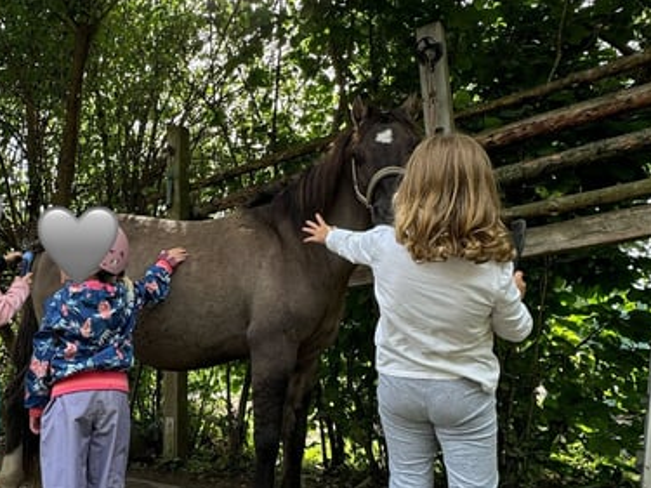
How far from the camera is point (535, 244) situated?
3269 mm

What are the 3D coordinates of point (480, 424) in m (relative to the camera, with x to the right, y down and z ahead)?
(0.46, 0.57, 1.99)

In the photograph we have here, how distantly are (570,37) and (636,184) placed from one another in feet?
3.74

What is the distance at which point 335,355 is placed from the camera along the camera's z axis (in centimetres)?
419

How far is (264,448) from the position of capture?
2.81 m

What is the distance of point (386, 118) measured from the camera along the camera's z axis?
9.64 feet

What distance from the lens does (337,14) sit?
13.0 ft

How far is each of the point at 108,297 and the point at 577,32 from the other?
3.04 metres

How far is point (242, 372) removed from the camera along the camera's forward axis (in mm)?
4754

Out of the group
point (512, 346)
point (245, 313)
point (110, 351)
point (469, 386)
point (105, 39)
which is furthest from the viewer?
point (105, 39)

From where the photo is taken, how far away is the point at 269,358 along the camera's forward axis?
2904mm

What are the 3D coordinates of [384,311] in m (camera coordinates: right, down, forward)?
(0.18, 0.24, 2.12)

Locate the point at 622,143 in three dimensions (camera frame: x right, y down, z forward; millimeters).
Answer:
(1351, -452, 3311)

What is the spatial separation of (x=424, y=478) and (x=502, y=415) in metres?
1.90

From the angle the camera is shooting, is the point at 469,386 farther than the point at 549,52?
No

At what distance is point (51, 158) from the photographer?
15.2 feet

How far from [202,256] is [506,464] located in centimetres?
220

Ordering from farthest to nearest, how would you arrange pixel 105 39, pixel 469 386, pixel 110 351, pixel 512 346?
pixel 105 39 > pixel 512 346 > pixel 110 351 > pixel 469 386

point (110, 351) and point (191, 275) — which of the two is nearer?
point (110, 351)

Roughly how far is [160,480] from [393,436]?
97.9 inches

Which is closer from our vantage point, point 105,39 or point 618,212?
point 618,212

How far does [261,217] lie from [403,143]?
849mm

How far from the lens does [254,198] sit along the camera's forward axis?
347 cm
